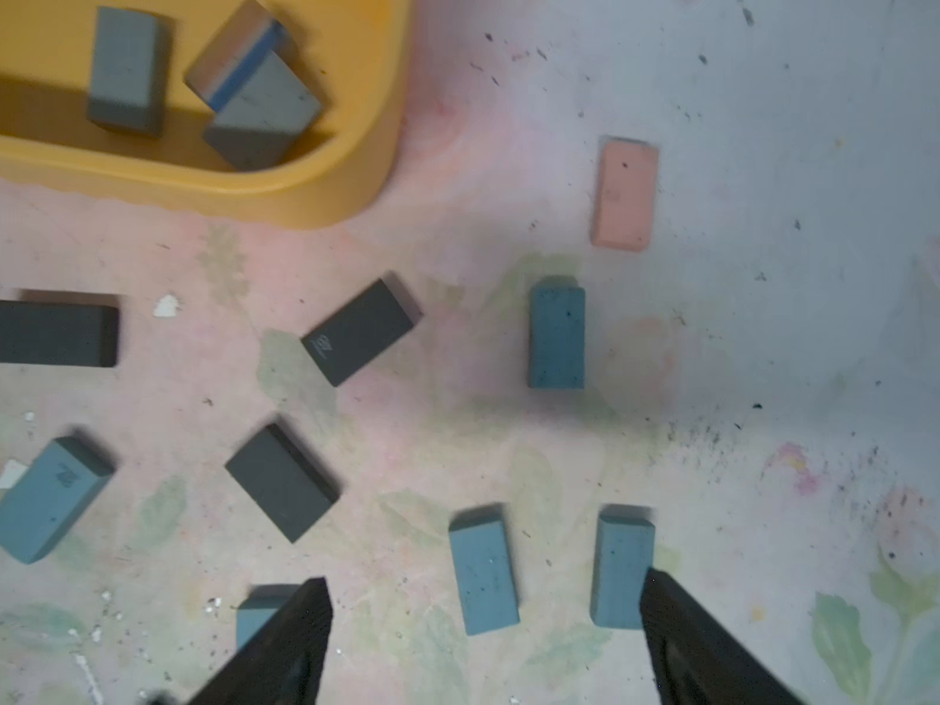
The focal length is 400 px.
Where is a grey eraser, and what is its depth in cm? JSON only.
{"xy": [273, 108], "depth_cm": 17.0}
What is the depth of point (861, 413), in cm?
20.2
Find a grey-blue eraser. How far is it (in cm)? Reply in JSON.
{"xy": [132, 37], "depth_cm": 16.8}
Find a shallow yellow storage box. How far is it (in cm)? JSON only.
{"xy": [14, 86], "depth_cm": 17.6}
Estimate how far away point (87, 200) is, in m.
0.180
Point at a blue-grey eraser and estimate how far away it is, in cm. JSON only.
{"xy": [38, 510], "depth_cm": 16.7}
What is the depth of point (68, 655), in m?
0.175
